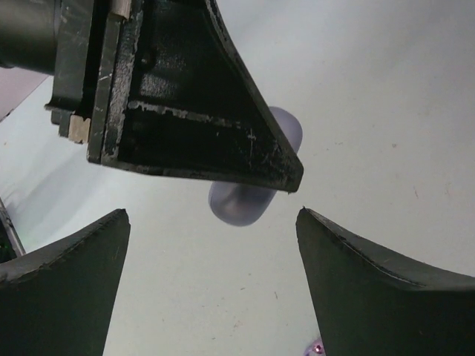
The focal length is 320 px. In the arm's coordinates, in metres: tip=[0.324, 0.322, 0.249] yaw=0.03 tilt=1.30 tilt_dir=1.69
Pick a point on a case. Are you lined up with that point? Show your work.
Case: pixel (240, 205)
Going straight down, the gripper lands at: (279, 272)
Error right in the picture ≈ 0.013 m (measured in the arm's xy plane; from this camera angle, the point appears left of the landing spot)
Error up in the picture ≈ 0.003 m
Picture right, in the arm's axes = (cos(yaw), sin(yaw)) = (cos(0.03), sin(0.03)) = (1.000, 0.030)
Picture up, in the arm's axes = (-sin(yaw), cos(yaw)) = (-0.030, 1.000)
Move = error right × picture right + error up × picture up = 0.013 × (1.000, 0.030) + 0.003 × (-0.030, 1.000) = (0.013, 0.003) m
Target = tip + move = (0.324, 0.322) + (0.013, 0.003) = (0.337, 0.325) m
Length of the move = √(0.013² + 0.003²) = 0.013 m
Lined up (within 0.02 m)? 0.013 < 0.02, so yes
